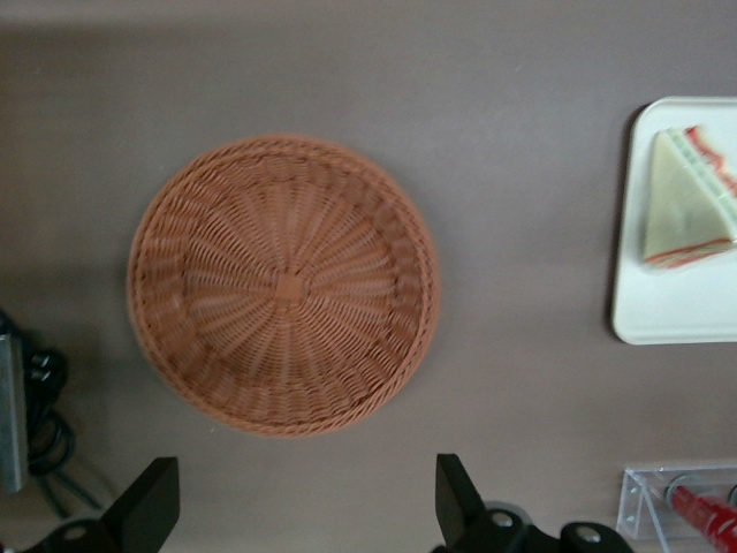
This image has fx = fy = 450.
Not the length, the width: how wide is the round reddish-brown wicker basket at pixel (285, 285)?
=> Roughly 0.290 m.
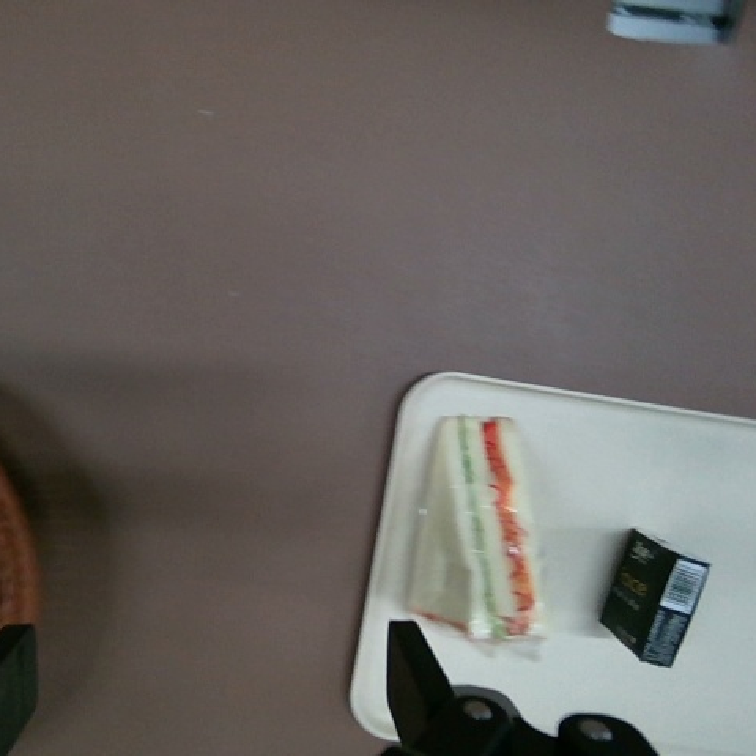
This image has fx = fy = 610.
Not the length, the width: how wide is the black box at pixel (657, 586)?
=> Roughly 0.052 m.
